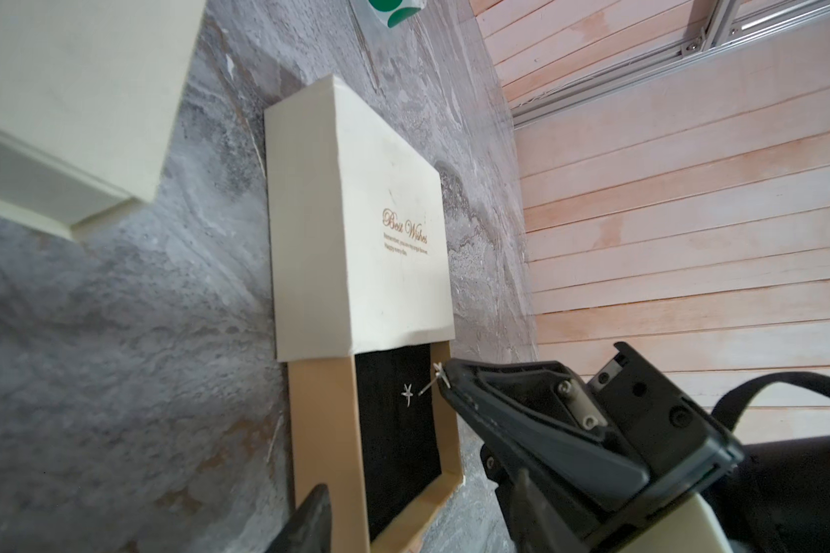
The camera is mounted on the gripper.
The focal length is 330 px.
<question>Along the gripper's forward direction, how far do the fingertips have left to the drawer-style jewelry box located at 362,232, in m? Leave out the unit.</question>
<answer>0.054</answer>
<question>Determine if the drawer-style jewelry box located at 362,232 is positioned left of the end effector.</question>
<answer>yes</answer>
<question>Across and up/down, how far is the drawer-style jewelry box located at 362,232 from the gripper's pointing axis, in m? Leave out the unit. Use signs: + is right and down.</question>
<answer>(-0.021, -0.056)</answer>
